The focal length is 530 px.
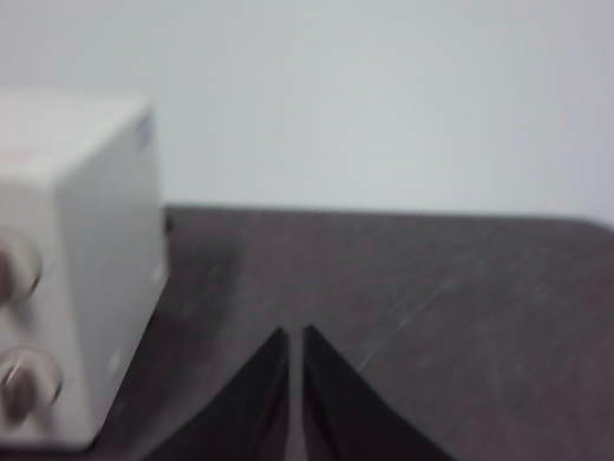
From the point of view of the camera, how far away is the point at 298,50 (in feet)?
2.206

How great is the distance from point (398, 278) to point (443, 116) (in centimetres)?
24.9

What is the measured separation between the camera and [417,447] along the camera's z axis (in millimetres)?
74

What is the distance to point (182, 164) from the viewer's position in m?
0.735

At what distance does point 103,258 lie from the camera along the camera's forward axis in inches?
12.45

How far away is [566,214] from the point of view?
78.5 centimetres

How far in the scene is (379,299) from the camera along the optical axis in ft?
1.835

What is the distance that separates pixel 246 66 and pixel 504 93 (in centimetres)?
34.0

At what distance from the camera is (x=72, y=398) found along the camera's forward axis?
30.3 cm

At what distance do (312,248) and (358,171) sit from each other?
15.3cm

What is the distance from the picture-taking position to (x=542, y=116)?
72.0 cm

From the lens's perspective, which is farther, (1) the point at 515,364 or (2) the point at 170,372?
(1) the point at 515,364

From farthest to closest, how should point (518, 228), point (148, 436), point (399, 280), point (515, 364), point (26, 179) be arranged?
point (518, 228)
point (399, 280)
point (515, 364)
point (148, 436)
point (26, 179)

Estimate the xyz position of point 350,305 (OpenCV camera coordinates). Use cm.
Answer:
(4.4, 7.6, 54.3)

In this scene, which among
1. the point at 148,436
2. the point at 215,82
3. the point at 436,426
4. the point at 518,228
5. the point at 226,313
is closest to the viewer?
the point at 148,436

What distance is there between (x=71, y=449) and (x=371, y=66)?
541 mm

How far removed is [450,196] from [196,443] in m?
0.733

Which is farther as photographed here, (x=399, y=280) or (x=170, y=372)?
(x=399, y=280)

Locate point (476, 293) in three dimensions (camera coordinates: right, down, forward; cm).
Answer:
(18.2, 6.8, 58.1)

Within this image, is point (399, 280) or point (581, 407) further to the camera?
point (399, 280)

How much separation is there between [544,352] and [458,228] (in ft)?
0.900

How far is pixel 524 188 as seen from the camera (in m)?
0.766

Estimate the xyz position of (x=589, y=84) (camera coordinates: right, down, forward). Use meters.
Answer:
(0.369, -0.191, 0.704)
